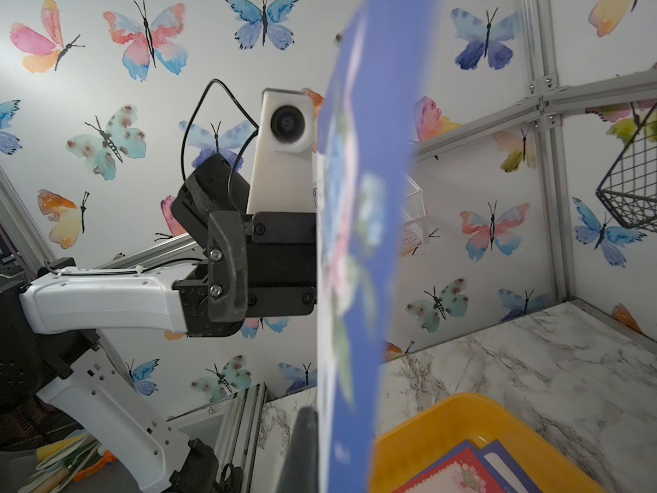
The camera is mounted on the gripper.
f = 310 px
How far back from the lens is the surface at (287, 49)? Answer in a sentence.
From where the picture was taken, the surface at (287, 49) is about 0.578 metres away.
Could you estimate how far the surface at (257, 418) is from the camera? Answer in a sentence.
Seen from the camera, the surface at (257, 418) lies at a depth of 0.665 metres.
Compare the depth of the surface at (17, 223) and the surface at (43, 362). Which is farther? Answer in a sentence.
Between the surface at (17, 223) and the surface at (43, 362), the greater distance from the camera belongs to the surface at (17, 223).
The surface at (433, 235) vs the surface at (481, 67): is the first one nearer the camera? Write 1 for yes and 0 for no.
0
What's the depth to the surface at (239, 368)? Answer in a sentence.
The picture puts the surface at (239, 368) at a depth of 0.744 metres.
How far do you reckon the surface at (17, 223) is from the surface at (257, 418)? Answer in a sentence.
Measured point to point, the surface at (17, 223) and the surface at (257, 418) are 0.601 metres apart.
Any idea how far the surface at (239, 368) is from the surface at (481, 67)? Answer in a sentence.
The surface at (239, 368) and the surface at (481, 67) sit about 0.788 metres from each other.
